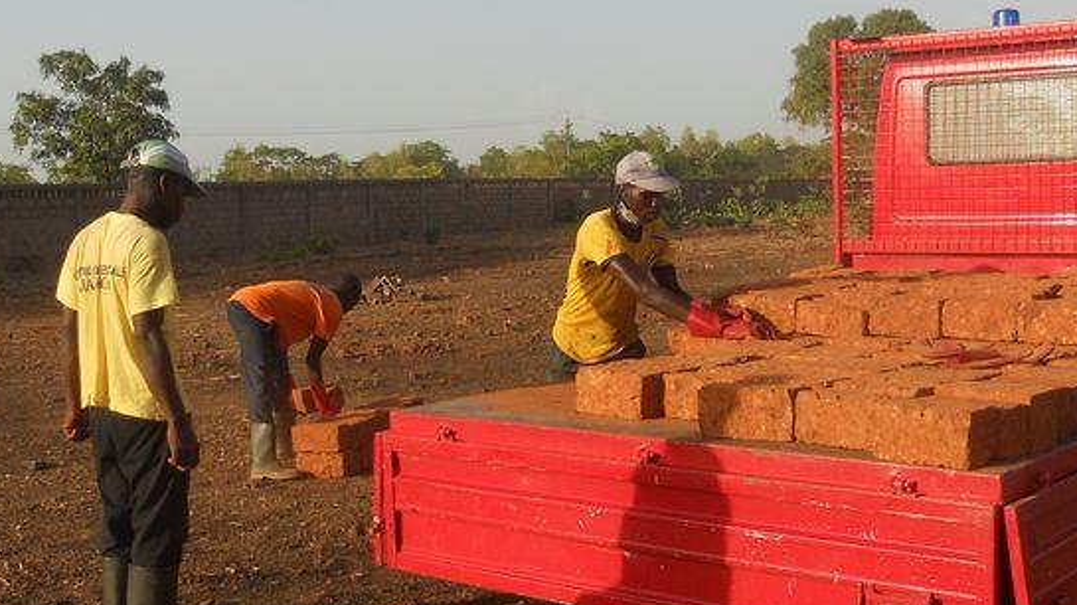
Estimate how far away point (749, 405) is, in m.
3.785
